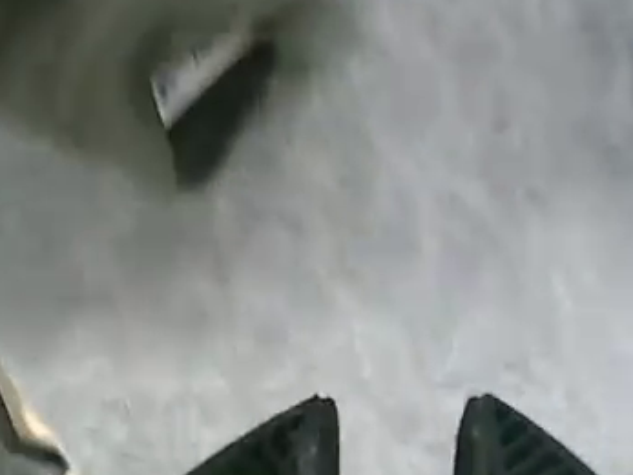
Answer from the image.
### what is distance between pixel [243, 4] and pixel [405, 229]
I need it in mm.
63 mm

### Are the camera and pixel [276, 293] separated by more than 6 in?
Yes

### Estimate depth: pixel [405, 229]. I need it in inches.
7.7 in

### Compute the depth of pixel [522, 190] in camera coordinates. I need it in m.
0.192 m

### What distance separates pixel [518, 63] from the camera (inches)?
7.1 in

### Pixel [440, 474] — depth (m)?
0.227 m

